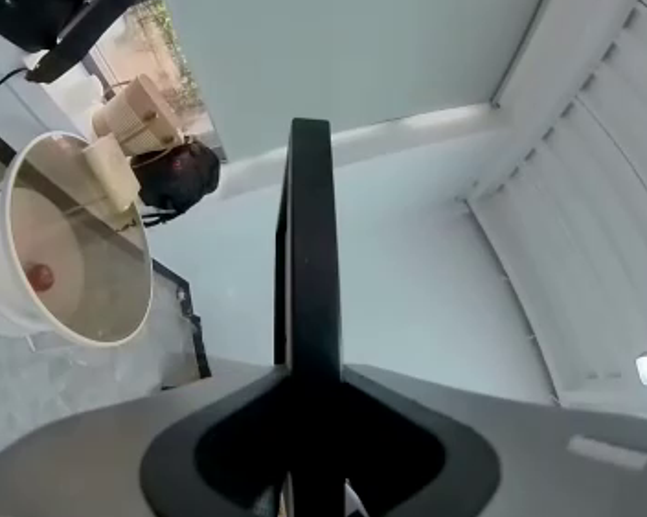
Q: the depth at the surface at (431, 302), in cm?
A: 226.9 cm.
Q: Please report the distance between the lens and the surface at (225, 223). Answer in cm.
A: 155.2 cm.
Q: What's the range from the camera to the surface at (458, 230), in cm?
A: 247.3 cm.
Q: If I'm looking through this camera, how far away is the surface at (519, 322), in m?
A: 2.217 m.
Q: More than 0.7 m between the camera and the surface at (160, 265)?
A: Yes.
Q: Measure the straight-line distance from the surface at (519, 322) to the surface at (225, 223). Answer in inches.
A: 100.9 in.
